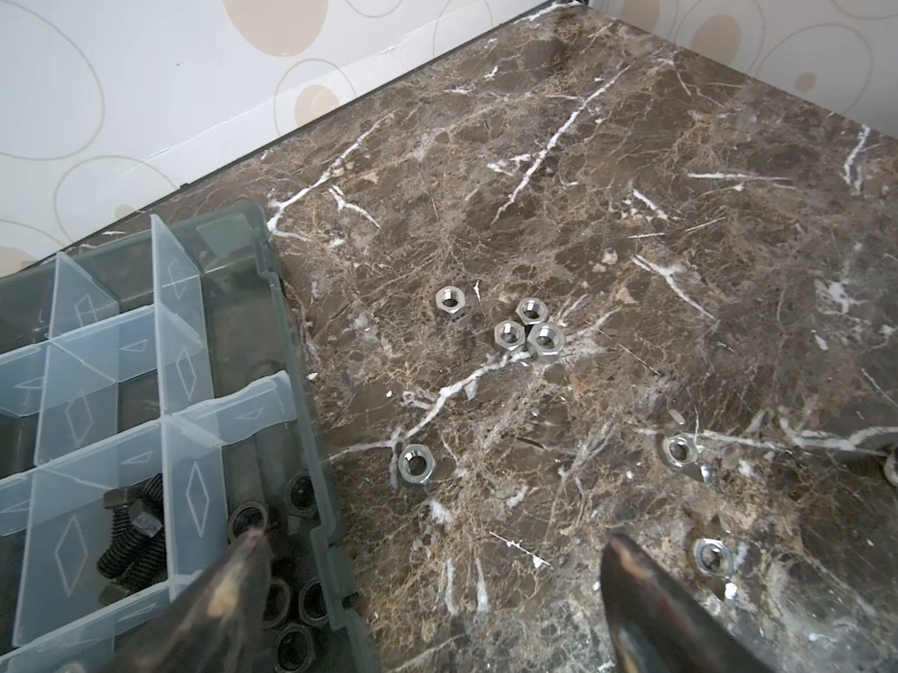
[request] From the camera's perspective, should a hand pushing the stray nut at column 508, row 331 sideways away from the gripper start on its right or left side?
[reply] Left
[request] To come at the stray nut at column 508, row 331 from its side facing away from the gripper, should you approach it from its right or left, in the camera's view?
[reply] Right
